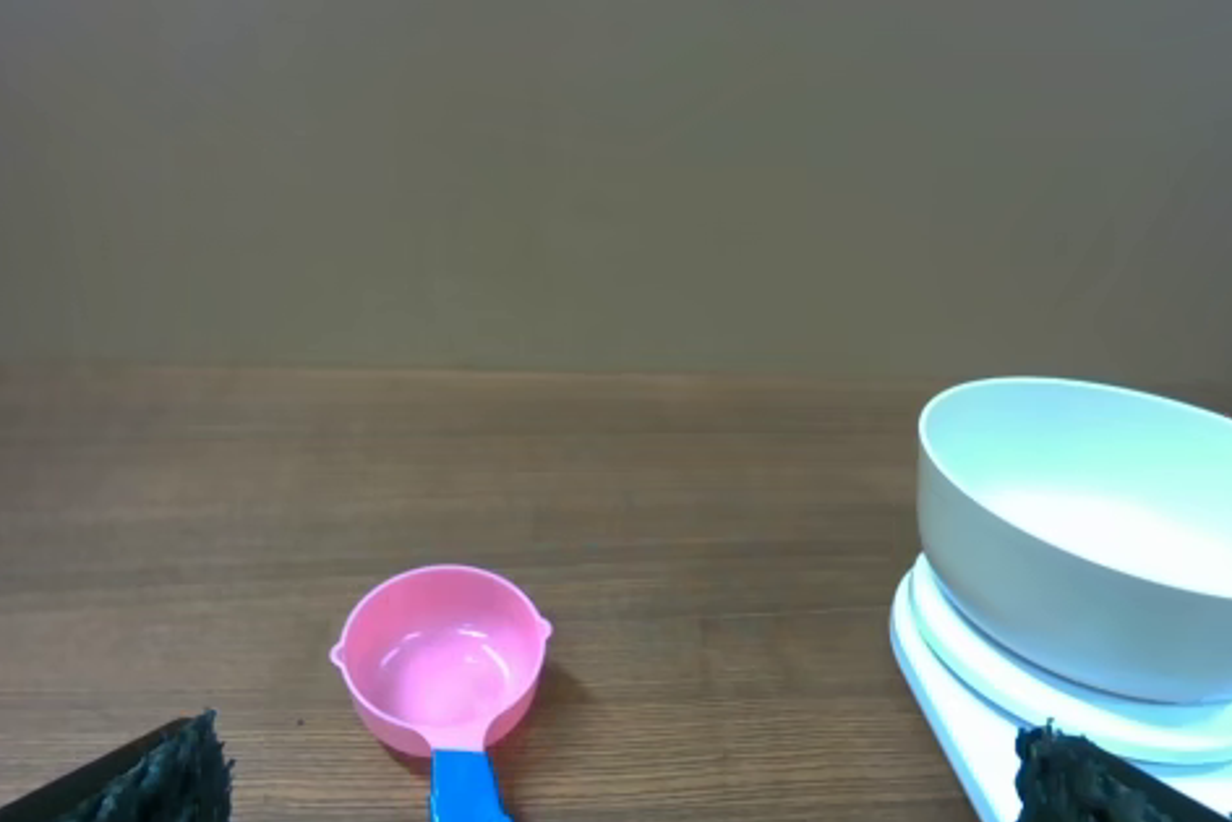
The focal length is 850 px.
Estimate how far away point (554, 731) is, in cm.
32.4
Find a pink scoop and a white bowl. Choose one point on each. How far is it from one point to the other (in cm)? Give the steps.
Pink scoop: pixel (439, 651), depth ~ 34.3 cm
White bowl: pixel (1157, 549), depth ~ 37.3 cm
Difference in the image plane ~ 31.3 cm
Depth difference = 37.3 - 34.3 = 3.0 cm
Distance = sqrt(difference in the image plane**2 + depth difference**2) = sqrt(31.3**2 + 3.0**2) = 31.4 cm
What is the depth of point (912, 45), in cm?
53.2
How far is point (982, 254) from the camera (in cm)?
60.8
